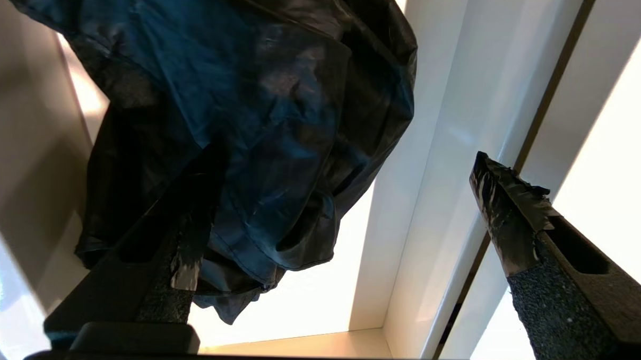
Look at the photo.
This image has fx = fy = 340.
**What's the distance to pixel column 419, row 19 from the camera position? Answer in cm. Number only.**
19.3

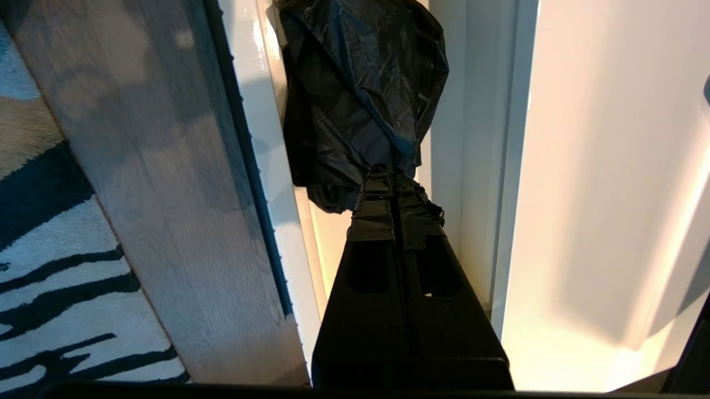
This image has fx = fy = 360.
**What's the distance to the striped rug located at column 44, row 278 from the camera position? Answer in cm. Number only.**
61.0

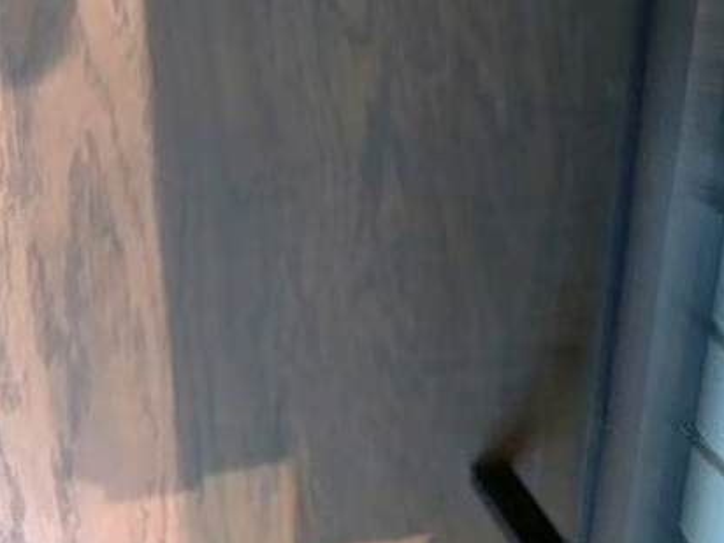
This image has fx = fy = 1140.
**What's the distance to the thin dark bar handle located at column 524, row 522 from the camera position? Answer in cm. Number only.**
51.5

